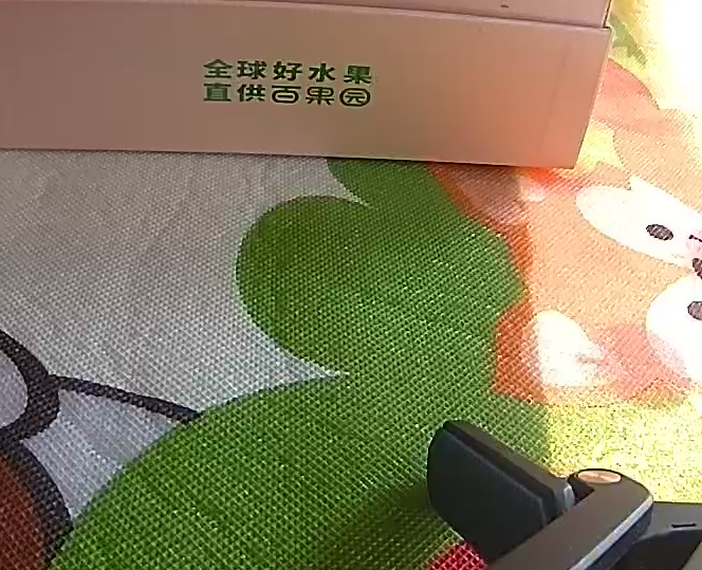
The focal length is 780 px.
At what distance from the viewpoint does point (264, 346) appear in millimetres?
182

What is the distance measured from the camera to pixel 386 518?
152 mm

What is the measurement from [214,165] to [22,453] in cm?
11.4

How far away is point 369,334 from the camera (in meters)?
0.191

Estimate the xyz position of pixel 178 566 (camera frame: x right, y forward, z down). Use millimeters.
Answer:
(-30, 136, 52)

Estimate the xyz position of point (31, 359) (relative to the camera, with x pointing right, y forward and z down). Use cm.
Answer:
(-7.1, 16.7, 1.7)

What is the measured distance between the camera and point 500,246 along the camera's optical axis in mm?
226

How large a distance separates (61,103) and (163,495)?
12.7 cm

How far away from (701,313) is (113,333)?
0.531 ft

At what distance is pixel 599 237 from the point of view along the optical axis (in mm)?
236

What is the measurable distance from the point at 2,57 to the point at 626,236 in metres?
0.196

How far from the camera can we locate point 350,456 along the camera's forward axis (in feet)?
0.532

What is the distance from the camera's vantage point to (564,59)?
23.1 cm

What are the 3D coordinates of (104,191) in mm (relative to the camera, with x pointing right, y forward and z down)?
(-70, 216, -27)

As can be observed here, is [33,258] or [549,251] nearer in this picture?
[33,258]

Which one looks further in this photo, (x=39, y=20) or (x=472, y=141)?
(x=472, y=141)

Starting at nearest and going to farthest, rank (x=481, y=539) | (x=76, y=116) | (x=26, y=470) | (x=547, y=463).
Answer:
(x=481, y=539) < (x=26, y=470) < (x=547, y=463) < (x=76, y=116)

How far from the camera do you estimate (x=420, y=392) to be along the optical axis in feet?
0.587

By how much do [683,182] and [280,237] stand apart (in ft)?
0.497

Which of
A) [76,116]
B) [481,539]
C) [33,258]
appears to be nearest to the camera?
[481,539]

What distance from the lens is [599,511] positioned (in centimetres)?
8.8

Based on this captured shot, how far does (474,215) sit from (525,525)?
0.142m

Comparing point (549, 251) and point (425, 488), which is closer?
point (425, 488)
